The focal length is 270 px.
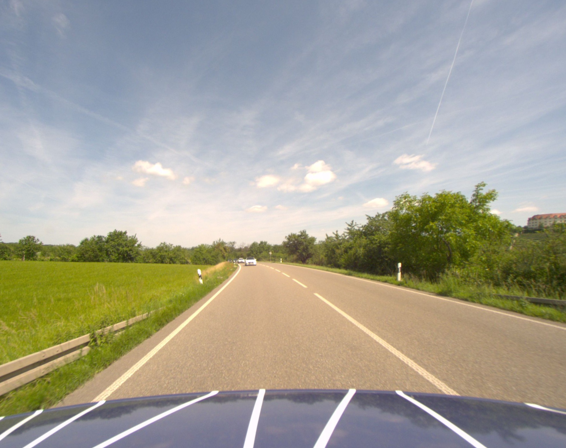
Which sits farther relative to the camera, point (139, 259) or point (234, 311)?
point (139, 259)

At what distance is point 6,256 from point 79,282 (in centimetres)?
5447

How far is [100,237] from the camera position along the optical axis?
6584cm

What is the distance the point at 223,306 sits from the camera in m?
8.37

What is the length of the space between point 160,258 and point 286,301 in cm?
7379

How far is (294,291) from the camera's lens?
11.3 m

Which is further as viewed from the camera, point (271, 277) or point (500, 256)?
point (271, 277)

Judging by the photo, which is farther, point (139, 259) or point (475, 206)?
point (139, 259)

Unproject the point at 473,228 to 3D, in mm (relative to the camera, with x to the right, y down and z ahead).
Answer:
(9793, 351, 14729)

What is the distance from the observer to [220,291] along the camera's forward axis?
12.1 meters

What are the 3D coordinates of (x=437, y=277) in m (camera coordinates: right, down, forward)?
(7.95, 2.82, 14.29)

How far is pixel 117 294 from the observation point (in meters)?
17.0

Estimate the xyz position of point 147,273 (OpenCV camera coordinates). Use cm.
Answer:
(-1763, 637, 3270)

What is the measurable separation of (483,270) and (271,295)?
9259mm

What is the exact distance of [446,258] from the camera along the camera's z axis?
46.9 feet

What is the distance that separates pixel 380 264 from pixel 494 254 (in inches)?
358

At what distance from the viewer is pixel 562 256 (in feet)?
31.9

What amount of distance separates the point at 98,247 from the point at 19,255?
71.8ft

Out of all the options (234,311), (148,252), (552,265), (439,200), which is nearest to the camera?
(234,311)

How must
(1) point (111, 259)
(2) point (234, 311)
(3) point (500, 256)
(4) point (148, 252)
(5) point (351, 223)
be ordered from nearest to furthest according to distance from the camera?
(2) point (234, 311), (3) point (500, 256), (5) point (351, 223), (1) point (111, 259), (4) point (148, 252)

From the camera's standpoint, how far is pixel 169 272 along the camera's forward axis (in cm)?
3504

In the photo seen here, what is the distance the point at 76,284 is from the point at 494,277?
27195mm

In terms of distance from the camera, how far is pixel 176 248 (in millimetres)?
76785
